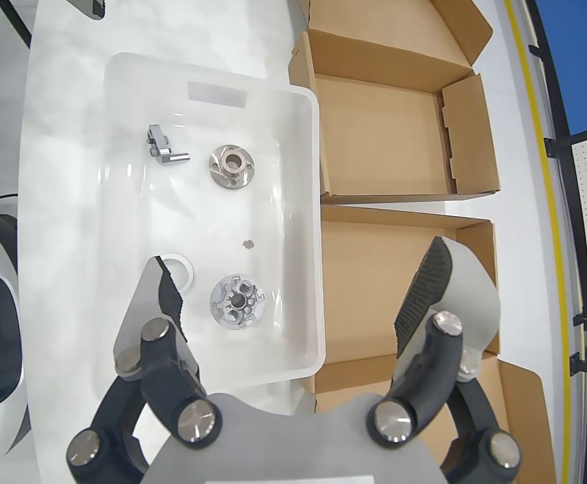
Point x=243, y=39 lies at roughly 36 cm from the camera.
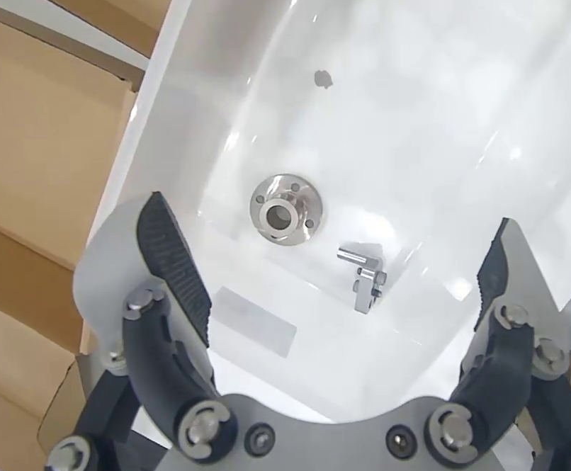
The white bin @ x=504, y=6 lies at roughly 18 cm from the camera.
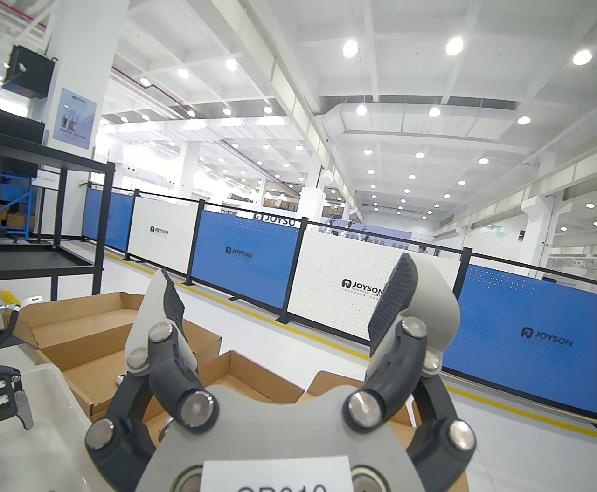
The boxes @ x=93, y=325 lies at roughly 62 cm from the camera.
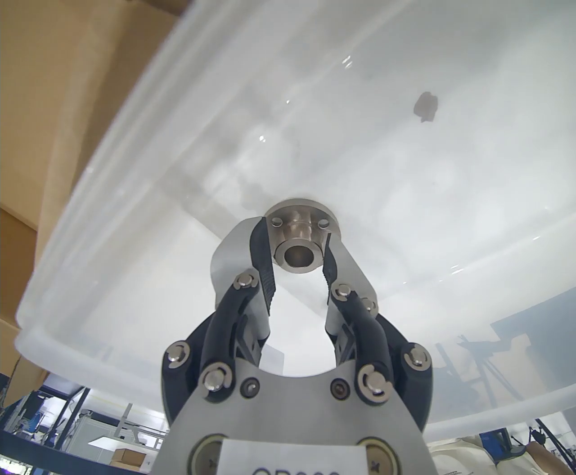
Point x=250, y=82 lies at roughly 10 cm from the camera.
